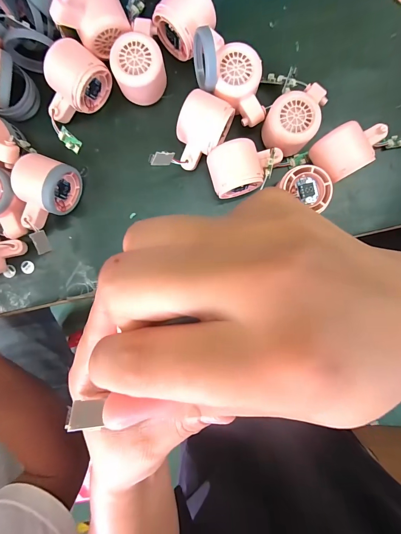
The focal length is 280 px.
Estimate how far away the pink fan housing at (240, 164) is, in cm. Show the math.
Opposite edges: (206, 160), (282, 160)
Real span ~ 9.1 cm
Apparent span = 282 - 206 = 76 px
Distance from the camera = focal length * real span / apparent span = 280 * 9.1 / 76 = 33.5 cm
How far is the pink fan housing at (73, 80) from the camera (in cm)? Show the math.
Opposite edges: (66, 37), (66, 123)
Real span ~ 10.0 cm
Apparent span = 123 - 37 = 86 px
Distance from the camera = focal length * real span / apparent span = 280 * 10.0 / 86 = 32.6 cm
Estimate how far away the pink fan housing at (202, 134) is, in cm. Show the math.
Opposite edges: (215, 96), (183, 169)
Real span ~ 9.4 cm
Apparent span = sqrt((215 - 183)**2 + (169 - 96)**2) = 80 px
Distance from the camera = focal length * real span / apparent span = 280 * 9.4 / 80 = 32.9 cm
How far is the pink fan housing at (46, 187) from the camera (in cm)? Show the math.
Opposite edges: (36, 153), (36, 230)
Real span ~ 9.1 cm
Apparent span = 230 - 153 = 77 px
Distance from the camera = focal length * real span / apparent span = 280 * 9.1 / 77 = 33.1 cm
